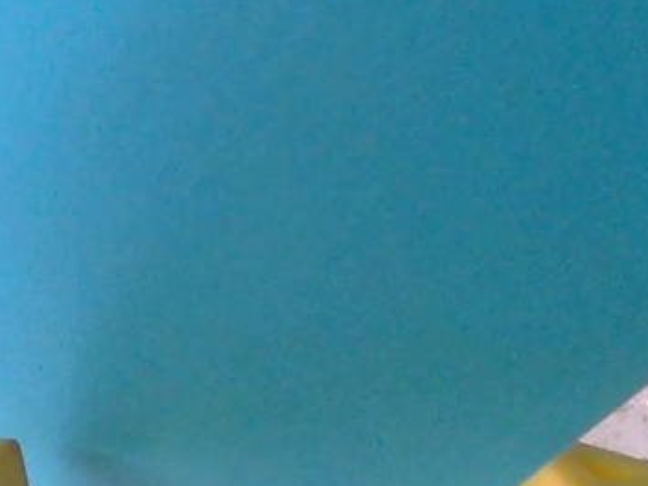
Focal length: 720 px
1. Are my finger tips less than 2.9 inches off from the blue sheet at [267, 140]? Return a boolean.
true
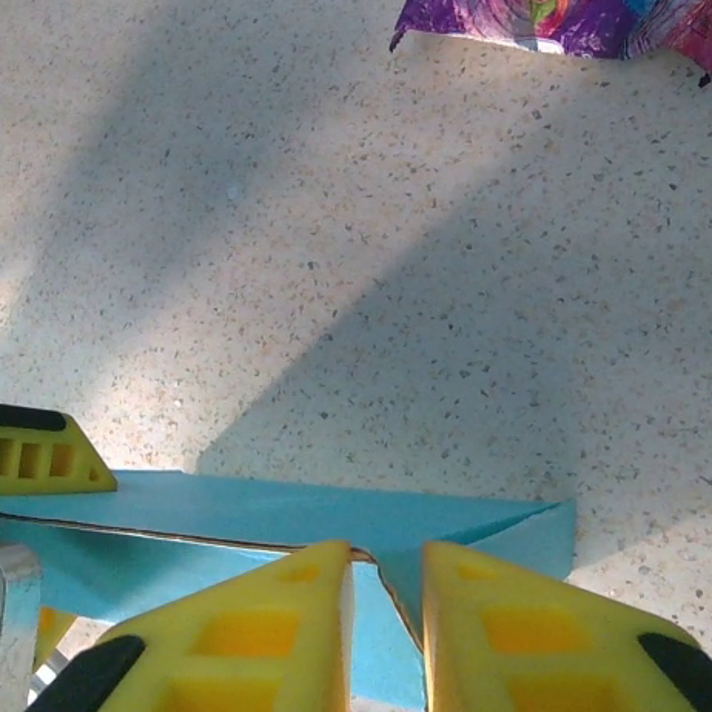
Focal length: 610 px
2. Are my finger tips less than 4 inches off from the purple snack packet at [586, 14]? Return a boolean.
false
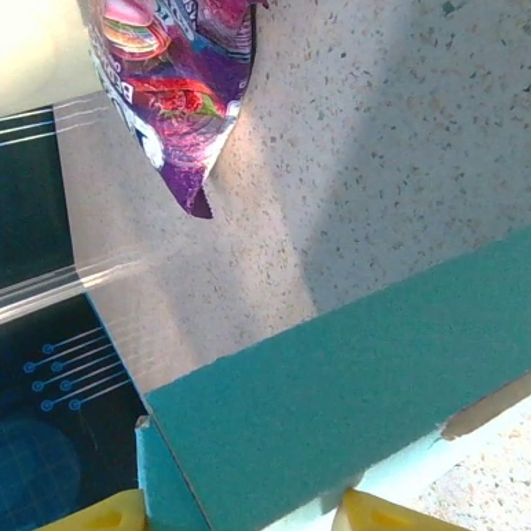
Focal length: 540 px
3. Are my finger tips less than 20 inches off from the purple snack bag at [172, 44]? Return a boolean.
true
